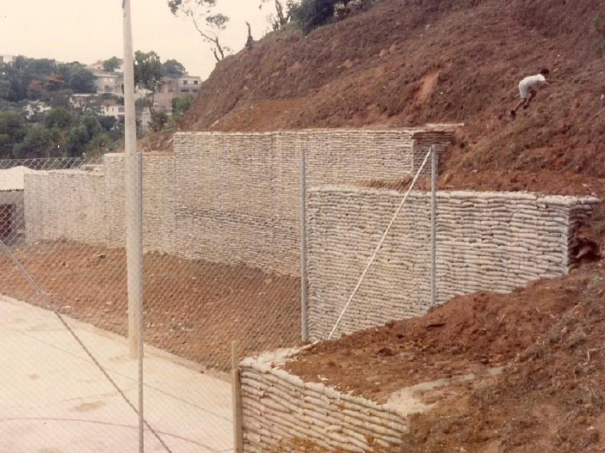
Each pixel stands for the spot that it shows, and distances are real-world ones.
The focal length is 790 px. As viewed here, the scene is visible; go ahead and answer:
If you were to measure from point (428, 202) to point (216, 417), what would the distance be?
10.7 ft

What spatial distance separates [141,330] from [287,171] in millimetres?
8691

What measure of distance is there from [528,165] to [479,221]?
3.47 metres

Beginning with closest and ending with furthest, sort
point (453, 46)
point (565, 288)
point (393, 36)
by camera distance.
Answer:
point (565, 288)
point (453, 46)
point (393, 36)

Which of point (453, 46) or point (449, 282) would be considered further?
point (453, 46)

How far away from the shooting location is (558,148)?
11199mm

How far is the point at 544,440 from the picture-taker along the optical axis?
4308mm

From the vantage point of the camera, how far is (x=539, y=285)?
718cm

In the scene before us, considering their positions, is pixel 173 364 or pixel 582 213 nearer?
pixel 582 213

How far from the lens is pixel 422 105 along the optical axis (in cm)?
1655

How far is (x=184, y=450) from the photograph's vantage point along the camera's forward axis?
287 inches

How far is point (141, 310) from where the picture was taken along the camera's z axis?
18.2ft

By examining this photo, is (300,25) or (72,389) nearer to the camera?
(72,389)

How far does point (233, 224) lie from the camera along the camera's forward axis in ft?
48.6

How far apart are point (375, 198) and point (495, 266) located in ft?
6.35

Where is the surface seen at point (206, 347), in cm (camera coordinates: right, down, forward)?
(-134, 171, 1105)

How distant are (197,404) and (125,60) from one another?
4.82 meters

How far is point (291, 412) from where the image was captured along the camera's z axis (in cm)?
576

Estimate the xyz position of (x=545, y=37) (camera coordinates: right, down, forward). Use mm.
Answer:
(5405, -4220, 17652)

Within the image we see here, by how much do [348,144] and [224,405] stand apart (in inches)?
225

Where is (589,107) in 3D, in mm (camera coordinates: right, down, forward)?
(4248, -1770, 11742)

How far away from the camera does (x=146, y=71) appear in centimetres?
3028

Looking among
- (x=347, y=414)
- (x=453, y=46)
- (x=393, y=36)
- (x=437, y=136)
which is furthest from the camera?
(x=393, y=36)
